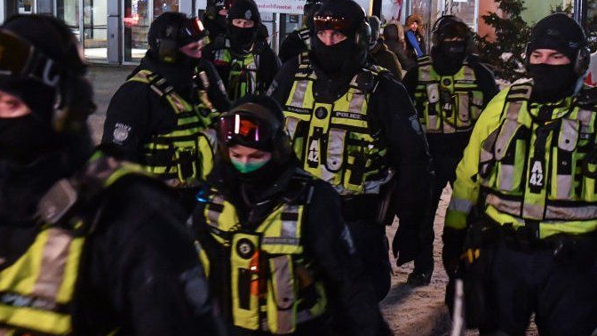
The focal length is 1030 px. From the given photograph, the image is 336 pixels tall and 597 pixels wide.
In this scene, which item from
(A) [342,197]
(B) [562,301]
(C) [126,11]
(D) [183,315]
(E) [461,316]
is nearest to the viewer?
(D) [183,315]

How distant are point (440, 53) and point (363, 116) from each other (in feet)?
8.28

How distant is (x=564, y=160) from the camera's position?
404cm

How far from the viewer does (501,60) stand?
12817mm

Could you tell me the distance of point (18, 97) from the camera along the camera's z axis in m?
1.95

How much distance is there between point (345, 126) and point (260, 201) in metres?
1.57

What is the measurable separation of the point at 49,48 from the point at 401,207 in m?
3.31

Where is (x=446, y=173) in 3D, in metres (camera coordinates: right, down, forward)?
(1.10, 0.04, 7.63)

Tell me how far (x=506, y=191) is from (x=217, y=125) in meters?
1.23

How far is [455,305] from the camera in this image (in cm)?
396

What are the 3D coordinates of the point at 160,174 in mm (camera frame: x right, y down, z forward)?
(-731, 35, 5423)

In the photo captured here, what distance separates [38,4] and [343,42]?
2746cm

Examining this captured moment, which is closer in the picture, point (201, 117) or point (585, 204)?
point (585, 204)

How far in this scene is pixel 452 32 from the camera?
7352mm

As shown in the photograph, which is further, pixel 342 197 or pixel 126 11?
pixel 126 11

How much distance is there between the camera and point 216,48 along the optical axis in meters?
8.08

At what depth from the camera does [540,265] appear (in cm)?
403

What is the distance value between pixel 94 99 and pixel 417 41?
1187cm

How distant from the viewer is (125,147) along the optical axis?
17.5 ft

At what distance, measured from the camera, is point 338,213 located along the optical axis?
3555mm

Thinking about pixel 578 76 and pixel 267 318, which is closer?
pixel 267 318

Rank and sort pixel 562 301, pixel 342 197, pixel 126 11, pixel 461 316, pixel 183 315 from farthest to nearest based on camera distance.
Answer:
1. pixel 126 11
2. pixel 342 197
3. pixel 562 301
4. pixel 461 316
5. pixel 183 315

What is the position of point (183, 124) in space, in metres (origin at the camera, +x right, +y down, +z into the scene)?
(-0.61, -0.23, 5.46)
